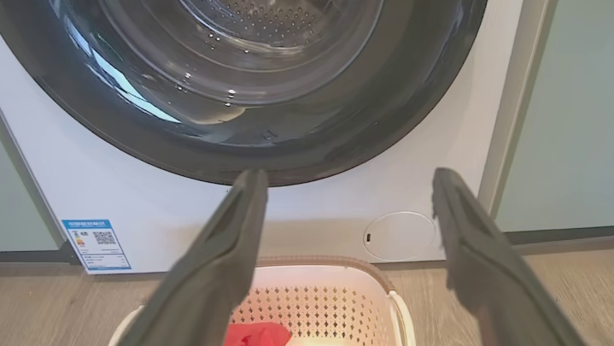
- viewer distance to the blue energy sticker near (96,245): 673 millimetres
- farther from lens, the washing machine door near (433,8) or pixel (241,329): Pixel (241,329)
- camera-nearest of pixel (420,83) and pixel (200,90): Pixel (420,83)
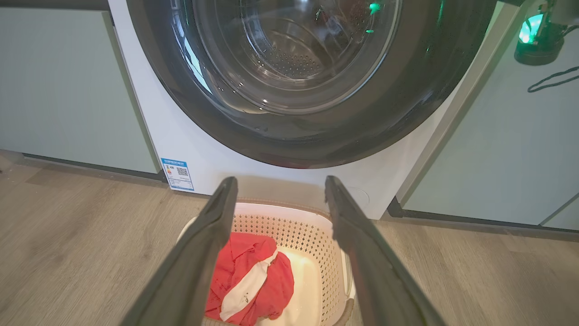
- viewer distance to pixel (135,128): 510 millimetres
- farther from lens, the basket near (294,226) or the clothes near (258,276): The basket
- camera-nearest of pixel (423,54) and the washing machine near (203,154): Pixel (423,54)
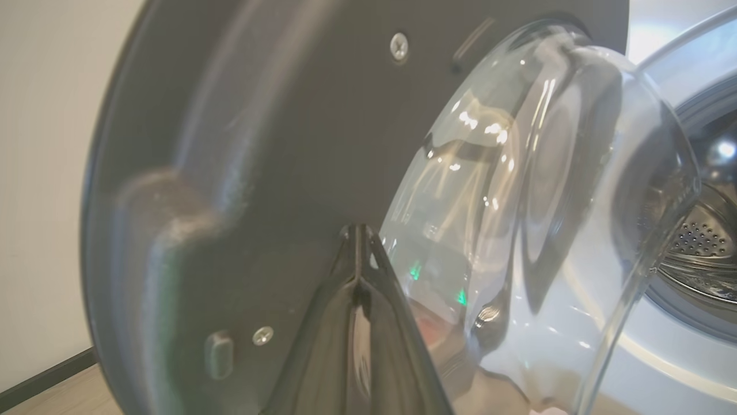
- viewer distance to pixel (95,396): 561 millimetres
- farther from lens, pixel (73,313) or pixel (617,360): Pixel (73,313)
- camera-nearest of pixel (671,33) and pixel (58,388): Pixel (671,33)
